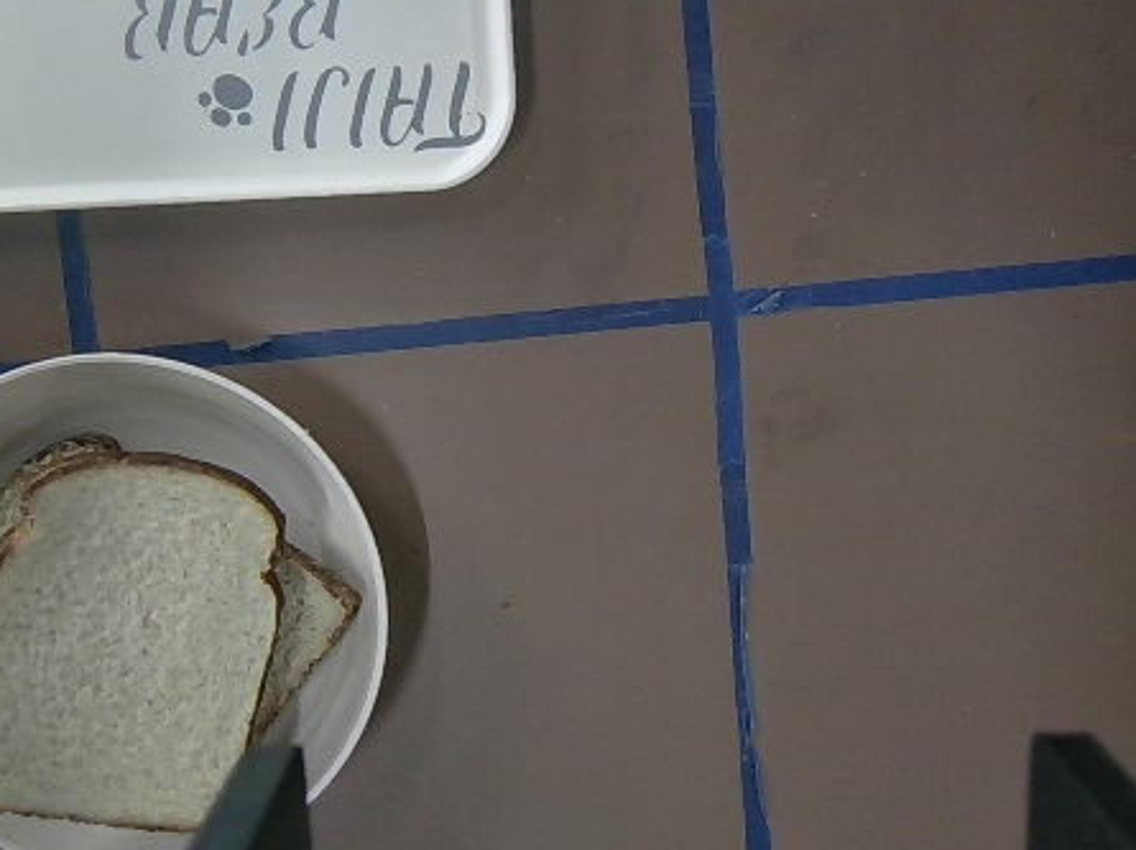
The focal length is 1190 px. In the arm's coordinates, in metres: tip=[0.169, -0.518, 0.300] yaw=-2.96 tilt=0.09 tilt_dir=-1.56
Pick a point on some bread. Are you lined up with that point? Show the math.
Bread: at (111, 677)
Going straight down, the gripper lands at: (595, 468)
Error right in the picture ≈ -0.175 m
Error up in the picture ≈ -0.066 m
Picture right, in the arm's axes = (cos(yaw), sin(yaw)) = (cos(-2.96), sin(-2.96)) = (-0.984, -0.181)
Picture up, in the arm's axes = (-sin(yaw), cos(yaw)) = (0.181, -0.984)
Move = error right · picture right + error up · picture up = -0.175 · (-0.984, -0.181) + (-0.066) · (0.181, -0.984) = (0.160, 0.097) m
New position = tip + move = (0.169, -0.518) + (0.160, 0.097) = (0.329, -0.421) m
Distance to move = √(0.160² + 0.097²) = 0.187 m
Lined up (within 0.02 m)? 0.187 ≥ 0.02, so no
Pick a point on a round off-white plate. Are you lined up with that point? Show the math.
Round off-white plate: at (154, 404)
Going straight down, the gripper lands at: (595, 468)
Error right in the picture ≈ -0.167 m
Error up in the picture ≈ 0.030 m
Picture right, in the arm's axes = (cos(yaw), sin(yaw)) = (cos(-2.96), sin(-2.96)) = (-0.984, -0.181)
Picture up, in the arm's axes = (-sin(yaw), cos(yaw)) = (0.181, -0.984)
Move = error right · picture right + error up · picture up = -0.167 · (-0.984, -0.181) + 0.030 · (0.181, -0.984) = (0.170, 0.001) m
New position = tip + move = (0.169, -0.518) + (0.170, 0.001) = (0.339, -0.517) m
Distance to move = √(0.170² + 0.001²) = 0.170 m
Lined up (within 0.02 m)? 0.170 ≥ 0.02, so no
